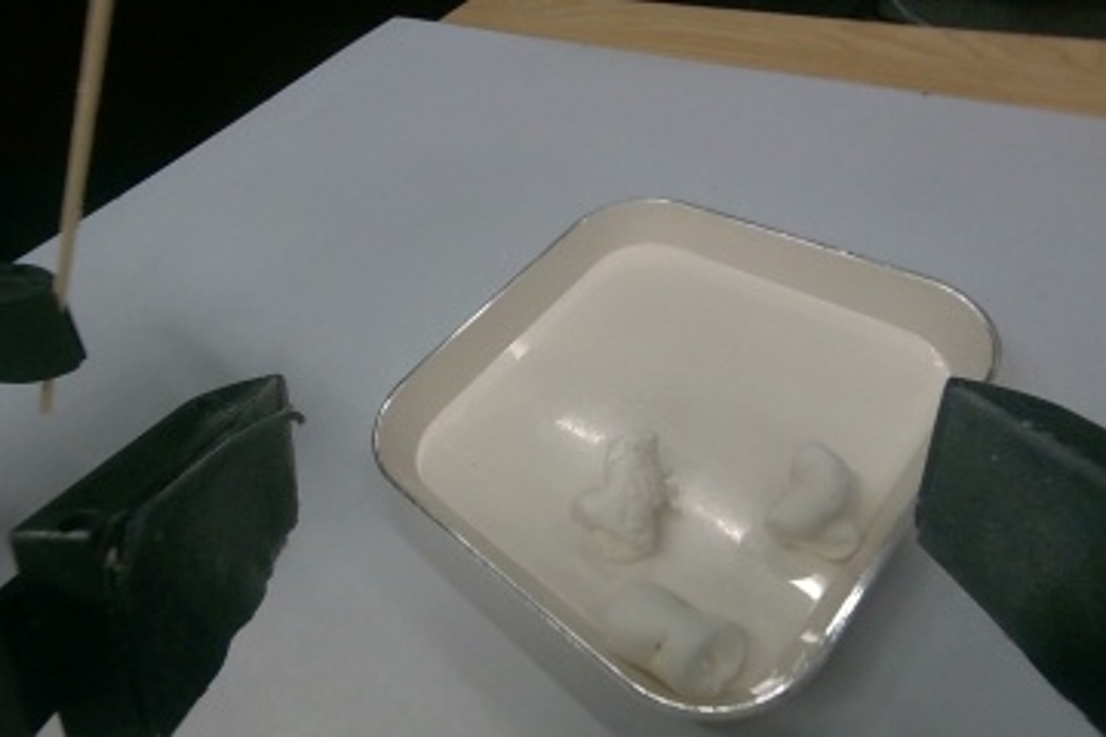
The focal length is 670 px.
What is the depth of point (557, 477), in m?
0.210
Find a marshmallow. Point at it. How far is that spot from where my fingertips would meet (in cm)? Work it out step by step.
Where the fingertips would meet: at (589, 407), depth ≈ 11.2 cm
Marshmallow: at (671, 637), depth ≈ 15.6 cm
Ahead = object depth - fingertip depth = 15.6 - 11.2 = 4.4 cm
Right of the fingertips ≈ 2.3 cm
Down from the fingertips ≈ 5.6 cm
Distance = √(ahead² + right² + down²) = √(4.4² + 2.3² + 5.6²) = 7.5 cm
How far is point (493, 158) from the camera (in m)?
0.348
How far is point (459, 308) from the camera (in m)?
0.278
